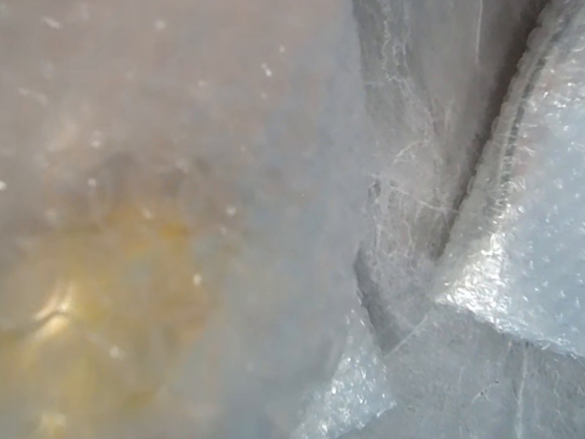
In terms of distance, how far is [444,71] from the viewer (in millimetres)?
256

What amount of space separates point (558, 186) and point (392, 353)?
114 mm

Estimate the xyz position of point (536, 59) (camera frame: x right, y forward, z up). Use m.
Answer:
(0.100, 0.239, 0.063)

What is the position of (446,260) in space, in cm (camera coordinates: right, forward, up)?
(6.8, 26.8, -1.6)

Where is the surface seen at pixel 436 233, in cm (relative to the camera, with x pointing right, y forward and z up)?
(6.9, 29.0, -0.5)

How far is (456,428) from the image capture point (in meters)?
0.35

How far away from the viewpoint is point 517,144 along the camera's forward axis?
0.24m

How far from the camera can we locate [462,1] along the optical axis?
246 millimetres

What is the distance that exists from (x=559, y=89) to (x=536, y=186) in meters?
0.04

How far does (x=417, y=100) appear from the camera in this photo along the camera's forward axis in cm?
25.7

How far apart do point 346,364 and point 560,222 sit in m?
0.12

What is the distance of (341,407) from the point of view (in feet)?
1.01

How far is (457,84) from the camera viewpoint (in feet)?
0.86

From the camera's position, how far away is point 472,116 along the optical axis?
272 millimetres

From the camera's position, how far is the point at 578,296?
0.885 ft
